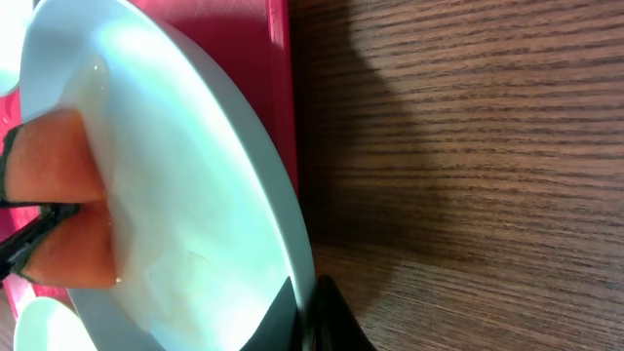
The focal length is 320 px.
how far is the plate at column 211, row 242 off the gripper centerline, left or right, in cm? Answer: 3.9 centimeters left
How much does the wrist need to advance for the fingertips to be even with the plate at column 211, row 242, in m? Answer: 0.030 meters
